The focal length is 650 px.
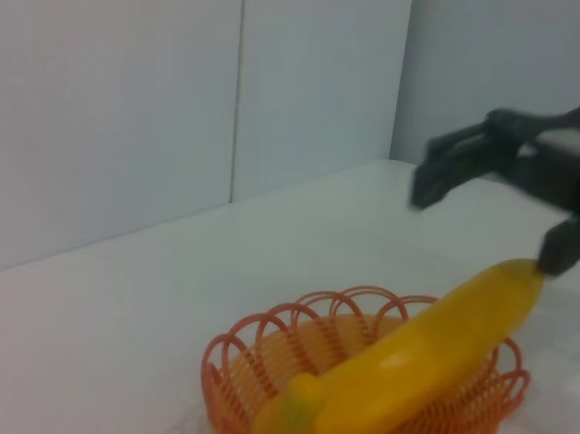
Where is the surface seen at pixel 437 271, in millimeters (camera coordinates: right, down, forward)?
(122, 45, 547)

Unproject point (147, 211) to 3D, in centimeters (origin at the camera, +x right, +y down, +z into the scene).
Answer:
(-12.5, -0.5, 57.6)

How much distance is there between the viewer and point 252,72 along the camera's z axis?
64.2 centimetres

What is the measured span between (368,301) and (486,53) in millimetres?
520

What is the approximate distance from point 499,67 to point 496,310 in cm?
59.9

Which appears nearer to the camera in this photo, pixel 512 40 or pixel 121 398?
pixel 121 398

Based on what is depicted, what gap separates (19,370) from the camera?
0.356 metres

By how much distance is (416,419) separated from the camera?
0.332 metres

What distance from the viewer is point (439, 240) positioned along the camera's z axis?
2.049 feet

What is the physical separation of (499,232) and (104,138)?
39.2 centimetres

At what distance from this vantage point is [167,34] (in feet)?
1.771

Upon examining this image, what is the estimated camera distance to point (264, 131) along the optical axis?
2.235ft

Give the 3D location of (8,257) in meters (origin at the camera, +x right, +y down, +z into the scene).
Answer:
(-0.203, 0.029, 0.473)

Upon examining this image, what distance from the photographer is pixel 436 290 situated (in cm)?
51.0

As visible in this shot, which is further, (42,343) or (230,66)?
(230,66)

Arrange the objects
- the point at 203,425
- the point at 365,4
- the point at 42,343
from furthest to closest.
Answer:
the point at 365,4 > the point at 42,343 > the point at 203,425

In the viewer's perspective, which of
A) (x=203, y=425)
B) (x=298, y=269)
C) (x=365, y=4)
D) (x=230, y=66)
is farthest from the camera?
(x=365, y=4)

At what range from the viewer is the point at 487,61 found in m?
0.873

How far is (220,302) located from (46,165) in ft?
0.531

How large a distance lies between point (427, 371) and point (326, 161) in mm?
517

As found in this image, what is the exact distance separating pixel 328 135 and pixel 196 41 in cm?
26.6

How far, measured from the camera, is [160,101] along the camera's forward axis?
55.2 centimetres

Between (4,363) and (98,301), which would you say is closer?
(4,363)
